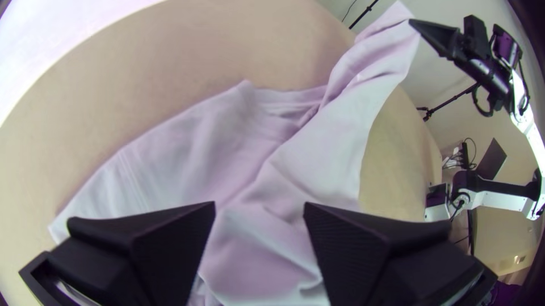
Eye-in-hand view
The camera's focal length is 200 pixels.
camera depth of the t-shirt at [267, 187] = 17.8 cm
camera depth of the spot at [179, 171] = 16.7 cm
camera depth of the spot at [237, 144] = 19.6 cm
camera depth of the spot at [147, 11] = 20.6 cm
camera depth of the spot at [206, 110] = 19.5 cm
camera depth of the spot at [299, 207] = 18.1 cm
